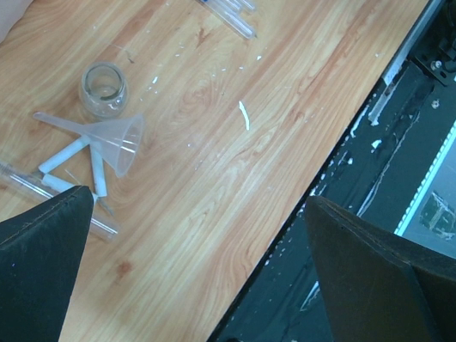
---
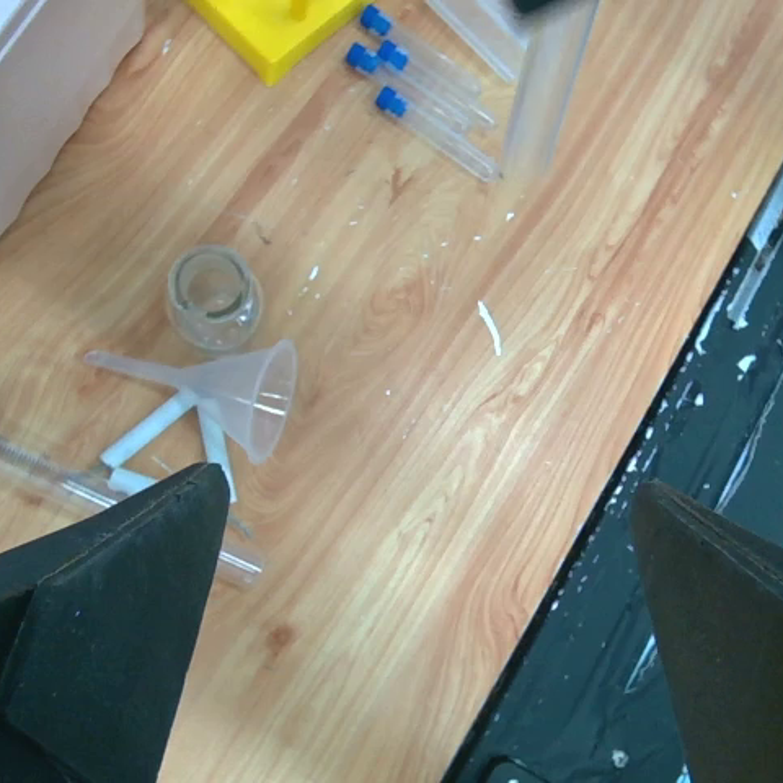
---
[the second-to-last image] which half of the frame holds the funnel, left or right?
left

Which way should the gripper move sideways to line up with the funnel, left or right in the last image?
left

